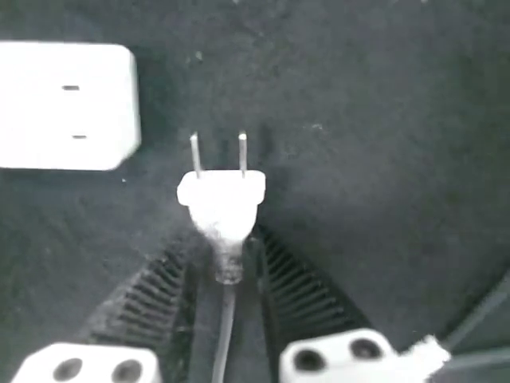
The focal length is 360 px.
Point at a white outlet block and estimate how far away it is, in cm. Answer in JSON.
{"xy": [69, 93], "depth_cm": 9.1}
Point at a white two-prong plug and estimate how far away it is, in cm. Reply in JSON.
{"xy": [221, 199], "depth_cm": 10.5}
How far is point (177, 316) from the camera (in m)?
0.090
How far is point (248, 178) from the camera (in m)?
0.107
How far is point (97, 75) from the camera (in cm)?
9.1
